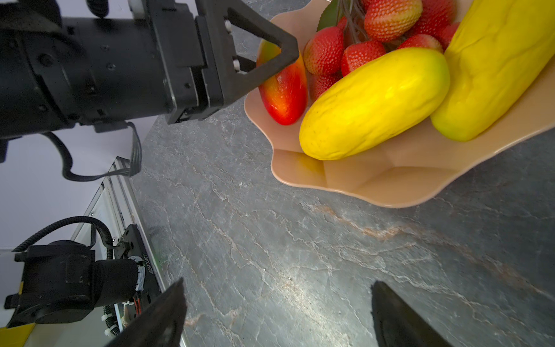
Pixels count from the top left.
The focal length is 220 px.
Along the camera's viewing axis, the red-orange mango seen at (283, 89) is 20.5 centimeters out.
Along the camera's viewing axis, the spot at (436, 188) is 13.3 centimeters out.
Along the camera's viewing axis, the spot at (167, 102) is 14.3 centimeters out.
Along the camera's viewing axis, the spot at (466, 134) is 13.9 centimeters out.
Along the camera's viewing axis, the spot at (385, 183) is 16.1 centimeters out.
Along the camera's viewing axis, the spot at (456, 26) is 16.4 centimeters out.
